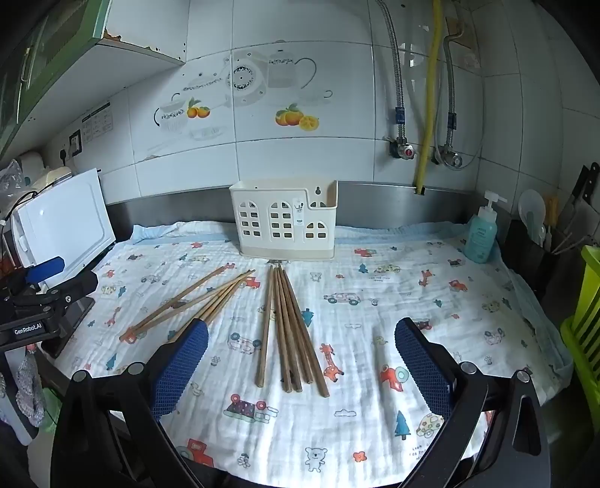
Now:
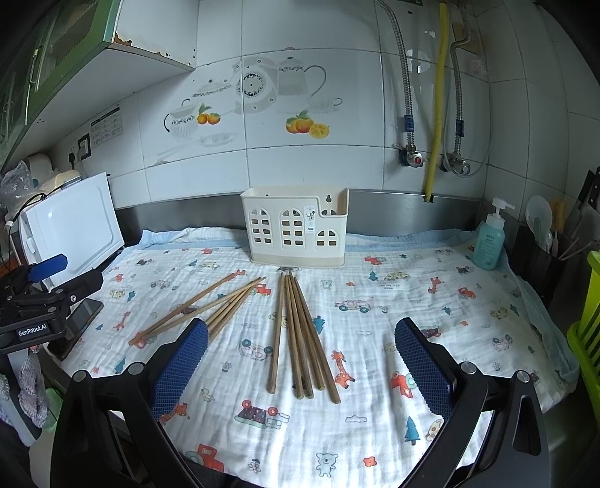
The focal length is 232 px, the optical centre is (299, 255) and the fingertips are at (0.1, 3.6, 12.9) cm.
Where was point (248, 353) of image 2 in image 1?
[237, 346]
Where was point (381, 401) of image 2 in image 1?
[370, 395]
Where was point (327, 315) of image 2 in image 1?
[316, 308]
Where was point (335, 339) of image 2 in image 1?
[324, 332]
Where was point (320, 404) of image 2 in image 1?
[308, 398]
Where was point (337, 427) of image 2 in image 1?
[326, 422]
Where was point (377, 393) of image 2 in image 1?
[367, 387]
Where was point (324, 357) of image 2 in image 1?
[312, 351]
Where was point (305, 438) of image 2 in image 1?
[294, 432]
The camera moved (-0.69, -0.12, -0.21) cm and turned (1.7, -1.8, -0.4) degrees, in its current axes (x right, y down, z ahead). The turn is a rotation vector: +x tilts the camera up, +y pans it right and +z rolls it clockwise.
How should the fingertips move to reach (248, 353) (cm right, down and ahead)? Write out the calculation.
In image 1: (237, 346)
Lens distortion: small
With the camera's turn undone = (237, 346) rotated by (-1.7, 1.8, 0.4) degrees = (243, 353)
Disparity in x = 243 - 248 = -5 px, too small to triangulate
Depth by eye ~ 27.6 cm
Right of the camera ~ -6.6 cm
Down from the camera ~ 12.6 cm
Offset = (right, down, depth) - fingertips = (-6.6, 12.6, 27.6) - (0.1, 3.6, 12.9) = (-6.7, 9.0, 14.7) cm
Between the fingers? no
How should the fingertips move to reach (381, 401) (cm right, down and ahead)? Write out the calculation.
In image 1: (370, 395)
Lens distortion: too large to triangulate
Depth by eye ~ 20.4 cm
Right of the camera ~ 8.9 cm
Down from the camera ~ 15.9 cm
Offset = (right, down, depth) - fingertips = (8.9, 15.9, 20.4) - (0.1, 3.6, 12.9) = (8.8, 12.3, 7.5) cm
Between the fingers? no
